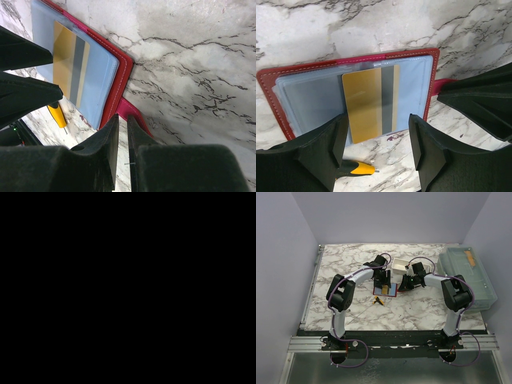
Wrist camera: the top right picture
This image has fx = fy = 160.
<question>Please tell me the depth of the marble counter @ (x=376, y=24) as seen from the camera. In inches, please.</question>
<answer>It's about 5.1 in away.</answer>
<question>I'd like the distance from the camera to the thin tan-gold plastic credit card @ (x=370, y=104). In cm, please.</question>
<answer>Close to 15.5 cm.</answer>
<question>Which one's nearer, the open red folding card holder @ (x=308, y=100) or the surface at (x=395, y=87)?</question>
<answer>The open red folding card holder @ (x=308, y=100), by the look of it.</answer>
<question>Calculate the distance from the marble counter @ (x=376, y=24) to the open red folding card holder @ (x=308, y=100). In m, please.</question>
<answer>It comes to 0.084 m.</answer>
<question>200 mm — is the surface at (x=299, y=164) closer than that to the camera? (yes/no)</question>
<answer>yes</answer>
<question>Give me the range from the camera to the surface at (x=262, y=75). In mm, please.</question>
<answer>116 mm or so.</answer>
